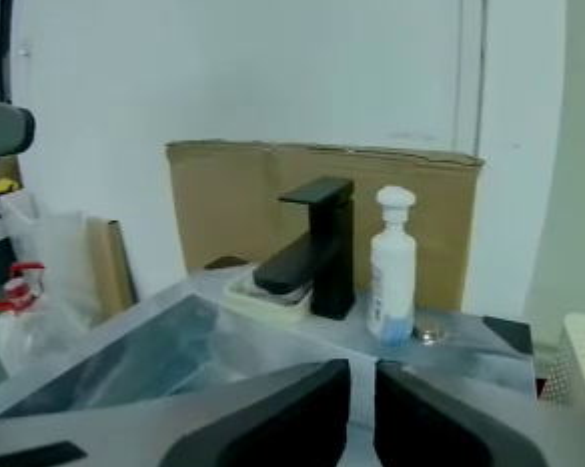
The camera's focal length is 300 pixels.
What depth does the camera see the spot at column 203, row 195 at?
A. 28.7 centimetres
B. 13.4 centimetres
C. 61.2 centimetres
C
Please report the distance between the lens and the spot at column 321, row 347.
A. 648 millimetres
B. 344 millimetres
B
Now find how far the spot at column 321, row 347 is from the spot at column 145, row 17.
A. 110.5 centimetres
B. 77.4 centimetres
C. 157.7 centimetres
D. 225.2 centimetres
B
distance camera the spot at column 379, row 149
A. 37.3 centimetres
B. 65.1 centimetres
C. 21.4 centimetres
A
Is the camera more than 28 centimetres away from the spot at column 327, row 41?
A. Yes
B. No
A
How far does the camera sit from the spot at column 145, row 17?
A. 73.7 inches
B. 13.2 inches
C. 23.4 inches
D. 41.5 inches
C
